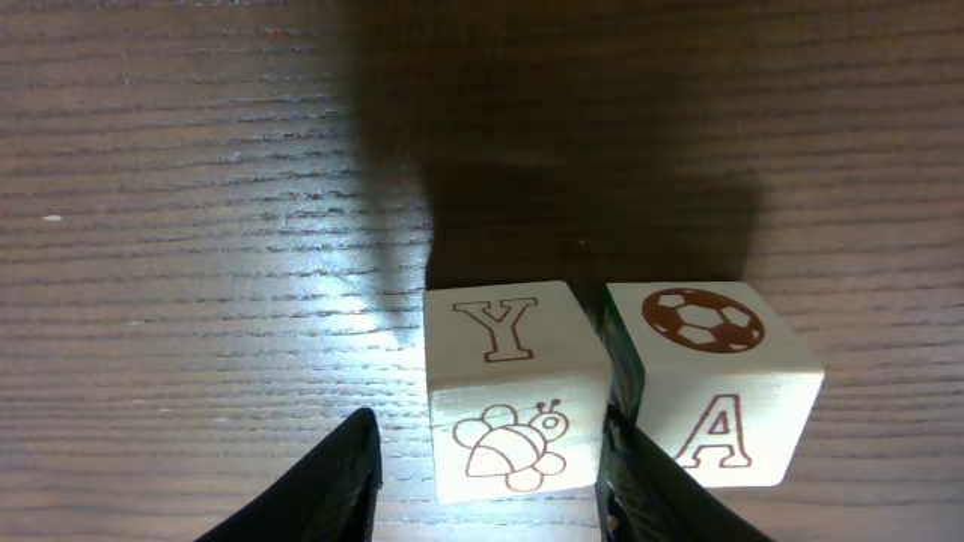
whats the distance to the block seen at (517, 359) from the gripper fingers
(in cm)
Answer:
Around 2.4 cm to the block seen at (517, 359).
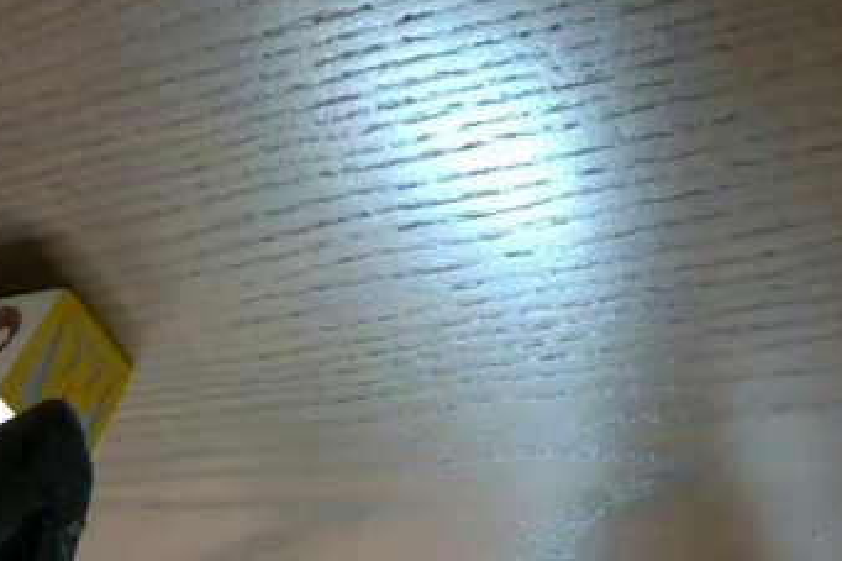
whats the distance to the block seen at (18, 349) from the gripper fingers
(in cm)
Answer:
Around 11.2 cm to the block seen at (18, 349).
